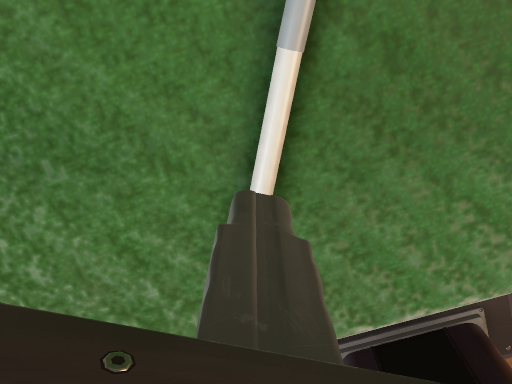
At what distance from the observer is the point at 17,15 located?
0.213 meters

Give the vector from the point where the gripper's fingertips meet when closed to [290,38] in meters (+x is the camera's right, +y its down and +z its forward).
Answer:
(0.015, -0.078, 0.019)

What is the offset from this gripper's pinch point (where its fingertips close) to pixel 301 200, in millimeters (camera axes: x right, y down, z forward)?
(23, -7, 57)

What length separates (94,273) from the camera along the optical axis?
256 mm

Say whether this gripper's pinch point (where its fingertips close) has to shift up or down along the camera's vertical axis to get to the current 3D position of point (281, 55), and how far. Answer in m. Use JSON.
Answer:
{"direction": "up", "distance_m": 0.072}

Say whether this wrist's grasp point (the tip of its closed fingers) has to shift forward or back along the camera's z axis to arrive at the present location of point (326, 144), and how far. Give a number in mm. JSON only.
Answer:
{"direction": "forward", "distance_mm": 48}

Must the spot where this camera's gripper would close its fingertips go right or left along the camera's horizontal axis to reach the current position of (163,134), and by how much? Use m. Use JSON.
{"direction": "left", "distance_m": 0.045}

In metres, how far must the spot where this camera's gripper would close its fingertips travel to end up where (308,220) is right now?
0.067

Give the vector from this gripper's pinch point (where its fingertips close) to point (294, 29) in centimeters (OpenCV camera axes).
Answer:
(1.7, -8.1, 1.8)

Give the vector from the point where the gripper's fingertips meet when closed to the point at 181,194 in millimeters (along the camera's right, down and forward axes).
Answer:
(-38, -10, 56)

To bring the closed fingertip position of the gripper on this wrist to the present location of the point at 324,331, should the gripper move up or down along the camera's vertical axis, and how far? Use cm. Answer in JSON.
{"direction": "down", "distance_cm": 1.9}

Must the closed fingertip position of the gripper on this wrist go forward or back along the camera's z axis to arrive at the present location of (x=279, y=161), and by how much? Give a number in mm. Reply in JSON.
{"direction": "forward", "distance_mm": 42}

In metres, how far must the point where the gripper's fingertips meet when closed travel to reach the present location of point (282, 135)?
0.054

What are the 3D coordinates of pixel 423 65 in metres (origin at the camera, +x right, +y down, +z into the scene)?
(0.078, -0.059, 0.221)

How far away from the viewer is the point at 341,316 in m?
0.265

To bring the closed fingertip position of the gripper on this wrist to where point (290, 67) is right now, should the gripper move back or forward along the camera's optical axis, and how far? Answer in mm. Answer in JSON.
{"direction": "forward", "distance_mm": 24}

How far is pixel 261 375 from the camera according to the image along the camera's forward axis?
2.71 inches

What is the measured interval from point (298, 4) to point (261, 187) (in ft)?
0.274
